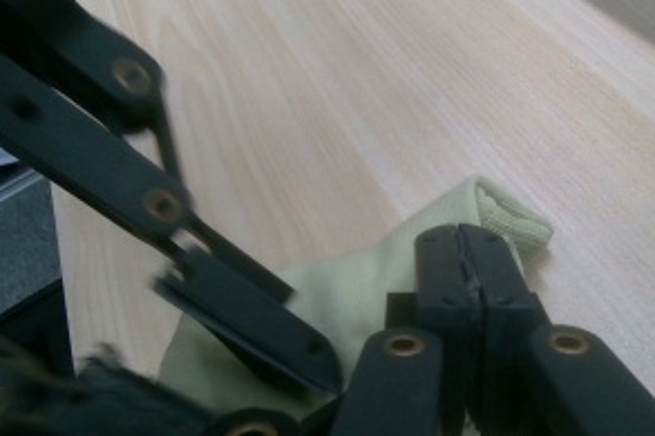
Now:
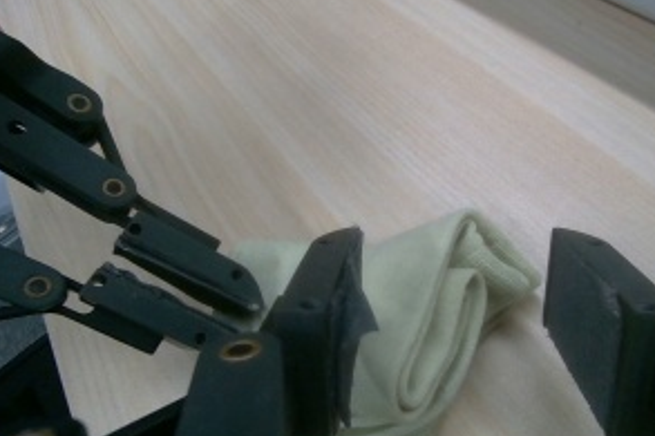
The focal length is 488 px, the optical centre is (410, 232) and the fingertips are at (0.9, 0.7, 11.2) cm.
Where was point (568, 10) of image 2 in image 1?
out of view
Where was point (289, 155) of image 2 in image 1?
[351, 132]
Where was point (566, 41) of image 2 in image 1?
out of view
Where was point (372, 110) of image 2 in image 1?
[451, 96]
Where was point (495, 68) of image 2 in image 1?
[601, 67]
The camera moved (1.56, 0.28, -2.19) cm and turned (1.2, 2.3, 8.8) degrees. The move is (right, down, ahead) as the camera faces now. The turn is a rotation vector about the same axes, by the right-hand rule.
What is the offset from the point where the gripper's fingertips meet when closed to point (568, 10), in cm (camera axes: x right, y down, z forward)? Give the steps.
In image 1: out of view, so can't triangulate
Depth by eye ≈ 19.2 cm
Right of the camera = (x − centre x) × depth / focal length = (568 − 410) × 19.2 / 488 = 6.2 cm
Down from the camera = (y − centre y) × depth / focal length = (10 − 232) × 19.2 / 488 = -8.7 cm
From the fingertips = (right, down, depth) − fingertips = (6.2, -8.7, 19.2) − (0.9, 0.7, 11.2) = (5.3, -9.4, 8.0) cm
Between the fingers? no
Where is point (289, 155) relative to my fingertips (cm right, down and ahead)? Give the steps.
In image 1: (351, 132)
Lens distortion: small
With the camera's turn undone = (351, 132) rotated by (-1.2, -2.3, -8.8) degrees = (317, 154)
Parallax in x = 317 − 289 = 28 px
Pixels from centre = 317 − 410 = -93 px
Depth = (focal length × move right − pixels from centre × move ahead) / parallax = (488 × 1.56 − (-93) × (-2.19)) / 28 = (761.28 − 203.67) / 28 = 557.61 / 28 = 19.9 cm
Right of the camera = (x − centre x) × depth / focal length = (289 − 410) × 19.9 / 488 = -4.9 cm
Down from the camera = (y − centre y) × depth / focal length = (155 − 232) × 19.9 / 488 = -3.1 cm
From the fingertips = (right, down, depth) − fingertips = (-4.9, -3.1, 19.9) − (0.9, 0.7, 11.2) = (-5.8, -3.8, 8.7) cm
Between the fingers? no
